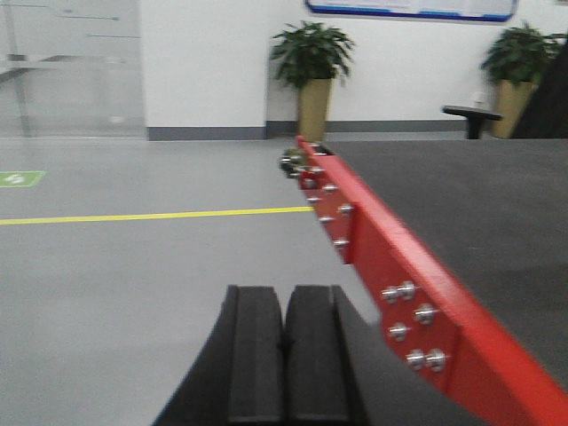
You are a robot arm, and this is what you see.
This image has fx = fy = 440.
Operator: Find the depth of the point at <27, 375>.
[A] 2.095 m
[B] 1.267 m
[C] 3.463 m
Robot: B
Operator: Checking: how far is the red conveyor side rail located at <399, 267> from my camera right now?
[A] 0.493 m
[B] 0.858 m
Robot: A
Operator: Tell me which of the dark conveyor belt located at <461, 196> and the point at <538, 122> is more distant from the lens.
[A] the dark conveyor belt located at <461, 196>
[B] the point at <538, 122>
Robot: B
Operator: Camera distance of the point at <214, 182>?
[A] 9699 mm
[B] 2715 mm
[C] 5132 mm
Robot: B
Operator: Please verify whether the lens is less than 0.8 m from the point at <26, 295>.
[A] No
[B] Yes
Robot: A
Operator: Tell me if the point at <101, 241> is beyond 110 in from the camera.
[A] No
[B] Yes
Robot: A
